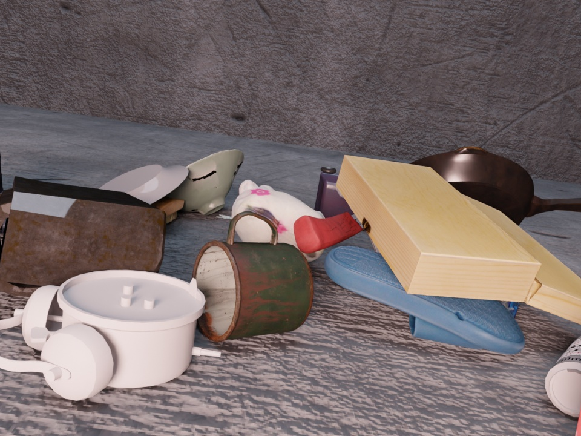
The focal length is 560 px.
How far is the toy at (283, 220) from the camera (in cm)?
75.4
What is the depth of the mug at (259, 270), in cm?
48.9
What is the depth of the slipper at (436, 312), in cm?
55.4
